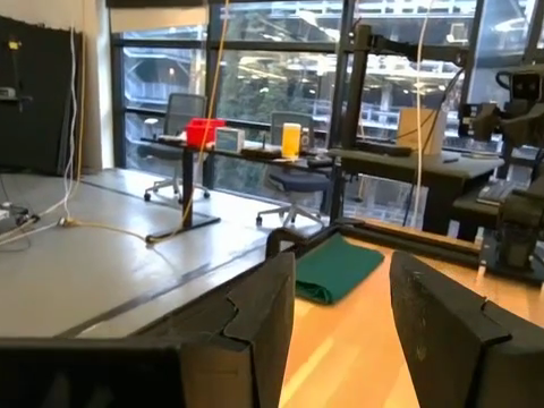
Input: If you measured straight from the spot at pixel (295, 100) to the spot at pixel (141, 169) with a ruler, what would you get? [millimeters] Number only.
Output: 2299
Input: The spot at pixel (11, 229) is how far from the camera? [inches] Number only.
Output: 114.9
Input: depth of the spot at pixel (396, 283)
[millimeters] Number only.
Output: 94
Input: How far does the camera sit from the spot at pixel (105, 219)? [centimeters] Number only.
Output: 333.2
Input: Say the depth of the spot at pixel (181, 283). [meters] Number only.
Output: 2.336
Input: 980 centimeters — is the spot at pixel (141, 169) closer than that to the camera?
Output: yep
